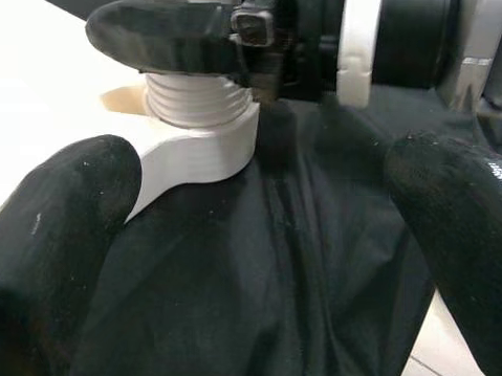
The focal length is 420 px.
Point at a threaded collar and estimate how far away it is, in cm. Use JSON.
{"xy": [195, 103], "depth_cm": 17.8}
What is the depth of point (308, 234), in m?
0.19
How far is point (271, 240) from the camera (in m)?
0.19
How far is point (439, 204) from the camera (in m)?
0.08
